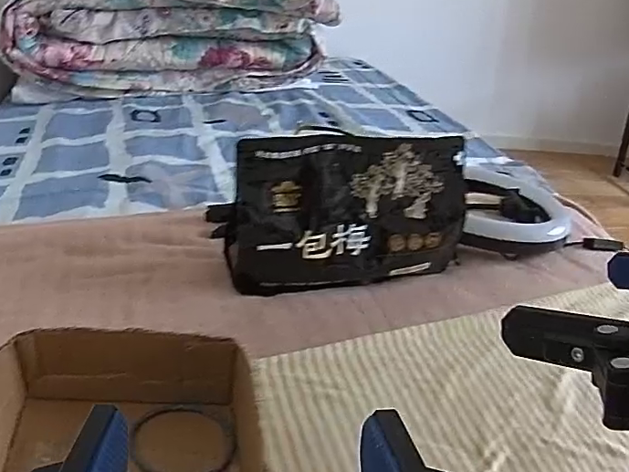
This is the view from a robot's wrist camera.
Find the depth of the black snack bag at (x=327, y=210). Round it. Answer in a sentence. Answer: The black snack bag at (x=327, y=210) sits 51 cm from the camera.
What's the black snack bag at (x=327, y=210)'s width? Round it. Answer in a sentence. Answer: The black snack bag at (x=327, y=210) is roughly 15 cm across.
